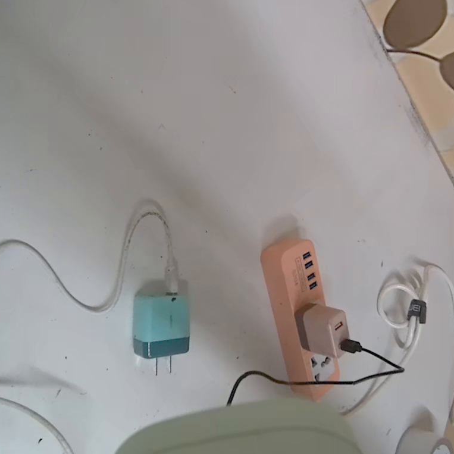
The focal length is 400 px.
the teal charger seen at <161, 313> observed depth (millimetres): 309
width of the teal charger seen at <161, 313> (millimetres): 44
